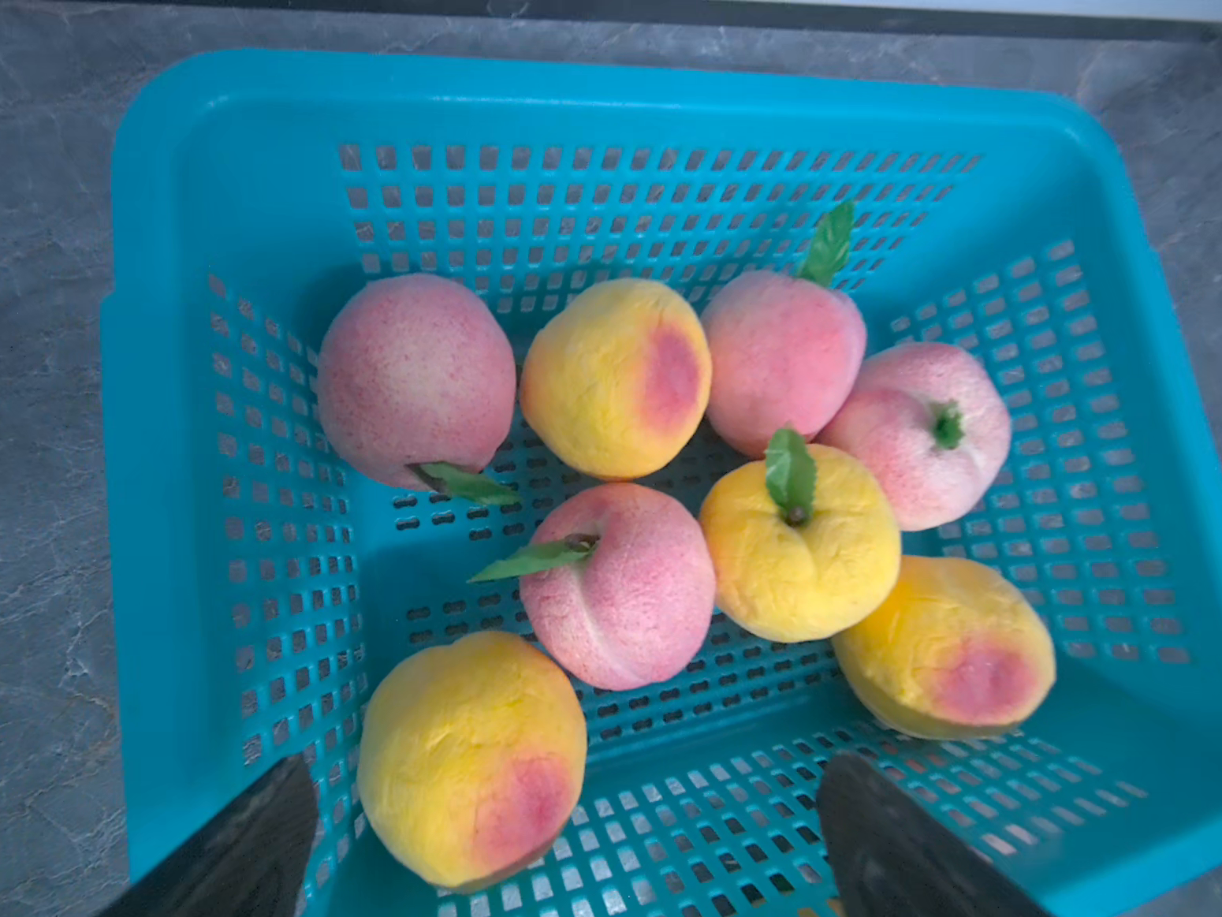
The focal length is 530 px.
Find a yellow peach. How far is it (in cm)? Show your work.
Position in the image: (620, 359)
Edges: (548, 445), (694, 315)
Size in the image = sqrt((694 - 548)**2 + (445 - 315)**2) = 195 px
Physical size ~ 7.1 cm
Distance = focal length * physical size / size in the image = 530 * 7.1 / 195 = 19.3 cm
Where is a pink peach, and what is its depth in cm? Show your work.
Position in the image: (415, 359)
Edges: (318, 381), (515, 381)
Size in the image = 515 - 318 = 197 px
Physical size ~ 6.5 cm
Distance = focal length * physical size / size in the image = 530 * 6.5 / 197 = 17.5 cm
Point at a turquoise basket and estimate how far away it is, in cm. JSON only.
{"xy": [310, 172], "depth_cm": 16.0}
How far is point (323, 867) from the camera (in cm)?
15.7
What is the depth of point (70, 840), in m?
0.192
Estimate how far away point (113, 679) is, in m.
0.202
